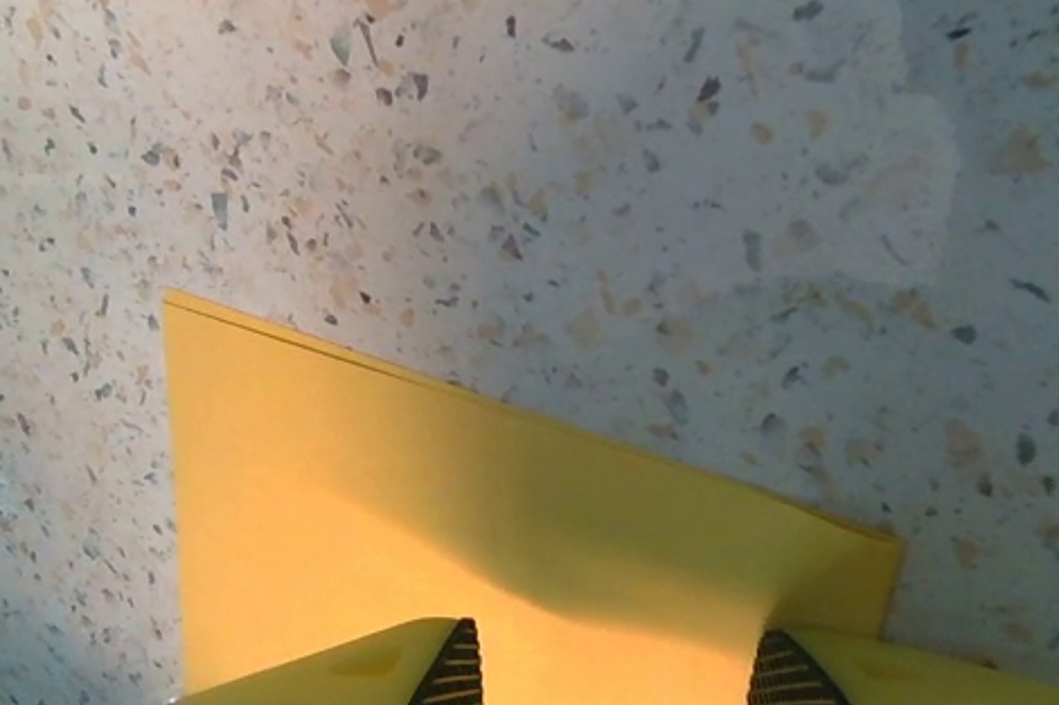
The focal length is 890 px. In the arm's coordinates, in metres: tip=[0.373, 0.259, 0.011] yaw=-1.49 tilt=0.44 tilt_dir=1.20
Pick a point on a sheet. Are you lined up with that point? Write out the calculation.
Sheet: at (456, 528)
Spot straight below the gripper: (644, 638)
Error right in the picture ≈ -0.024 m
Error up in the picture ≈ 0.008 m
Picture right, in the arm's axes = (cos(yaw), sin(yaw)) = (cos(-1.49), sin(-1.49)) = (0.081, -0.997)
Picture up, in the arm's axes = (-sin(yaw), cos(yaw)) = (0.997, 0.081)
Move = error right · picture right + error up · picture up = -0.024 · (0.081, -0.997) + 0.008 · (0.997, 0.081) = (0.006, 0.025) m
Target = tip + move = (0.373, 0.259) + (0.006, 0.025) = (0.379, 0.284) m
Length of the move = √(0.006² + 0.025²) = 0.026 m
Lined up (within 0.02 m)? 0.026 ≥ 0.02, so no
